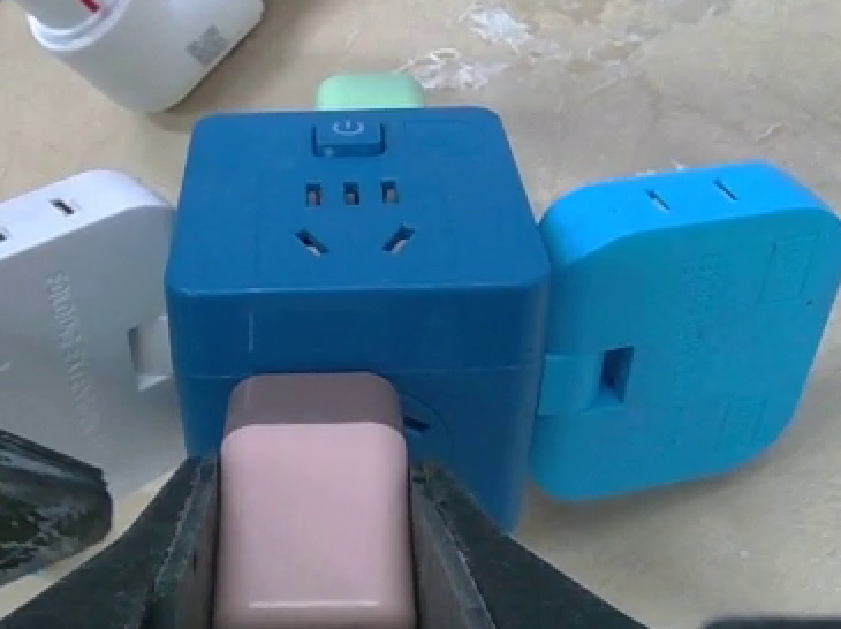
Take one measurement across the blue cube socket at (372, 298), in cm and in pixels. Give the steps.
Physical size ≈ 5.7 cm
Edge pixels: (170, 266), (545, 326)
Apparent size = √((545 − 170)² + (326 − 266)²) = 380 px
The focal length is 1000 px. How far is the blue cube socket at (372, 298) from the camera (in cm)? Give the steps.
Distance from the camera = focal length × physical size ÷ apparent size = 1000 × 5.7 ÷ 380 = 15.0 cm
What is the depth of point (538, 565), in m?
0.099
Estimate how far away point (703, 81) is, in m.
0.240
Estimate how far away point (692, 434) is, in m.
0.188
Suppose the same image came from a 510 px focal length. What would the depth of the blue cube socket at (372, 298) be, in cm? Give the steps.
Distance from the camera = focal length × physical size ÷ apparent size = 510 × 5.7 ÷ 380 = 7.7 cm
